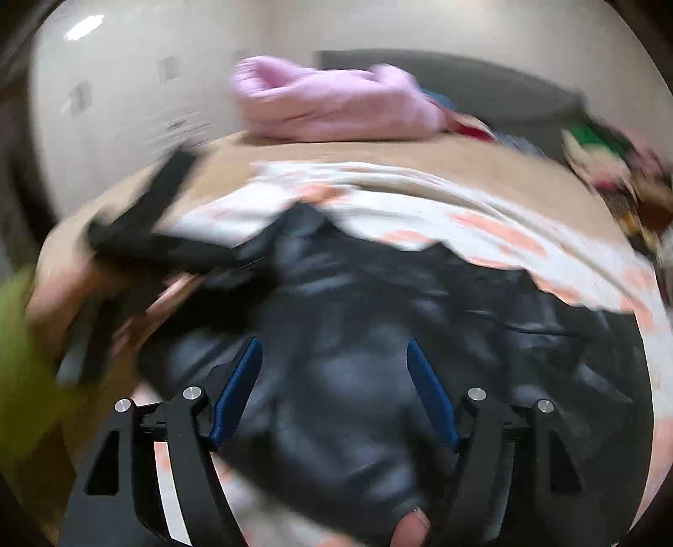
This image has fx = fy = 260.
Say which is more distant from the camera: the pink garment at (327, 105) or the spot at (345, 217).
The pink garment at (327, 105)
Which is nearest the camera out of the spot at (146, 194) and the spot at (243, 168)?
The spot at (146, 194)
So how far away from us is the spot at (312, 126) in this picture? A rough figure will do. Say it as you would aloud.
Eighty-six centimetres
How much distance separates the camera from the spot at (257, 329)? A rough figure will do. Say it as you would aloud.
Twenty centimetres
What depth would a depth sensor at the camera report for the spot at (313, 312)? A rough figure will do. Say it as you would aloud.
Twenty-one centimetres
